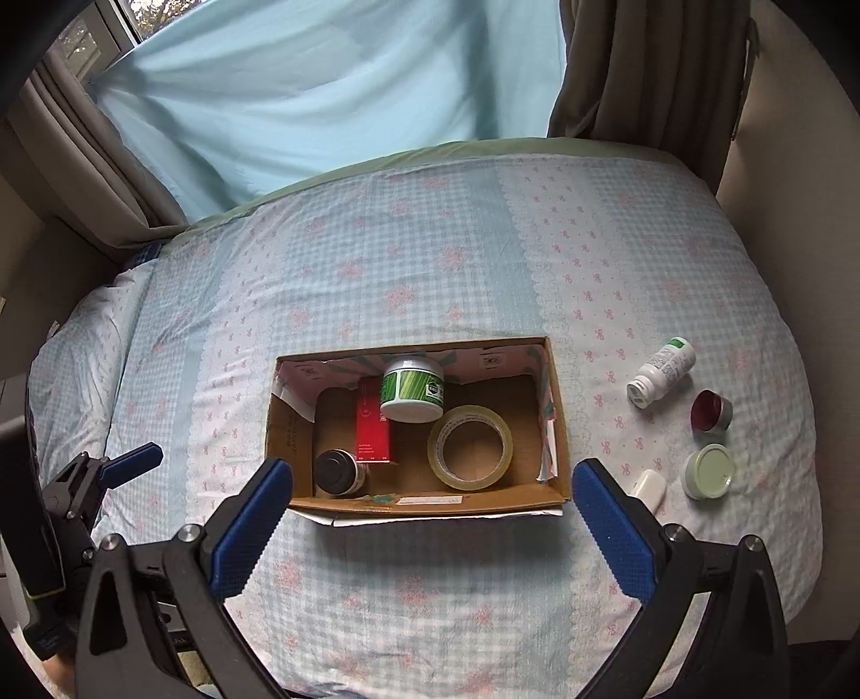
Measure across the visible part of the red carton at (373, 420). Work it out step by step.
Actual size ≈ 10.3 cm
Edges: (373, 377), (373, 462)
Apparent size = 462 - 377 = 85 px
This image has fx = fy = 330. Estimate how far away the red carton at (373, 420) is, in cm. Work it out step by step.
Distance from the camera = focal length · actual size / apparent size = 330 · 10.3 / 85 = 40.0 cm
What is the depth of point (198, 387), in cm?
50.2
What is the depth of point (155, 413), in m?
0.506
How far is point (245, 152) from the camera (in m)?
0.732
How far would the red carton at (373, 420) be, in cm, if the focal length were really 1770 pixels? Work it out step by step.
Distance from the camera = focal length · actual size / apparent size = 1770 · 10.3 / 85 = 214.5 cm
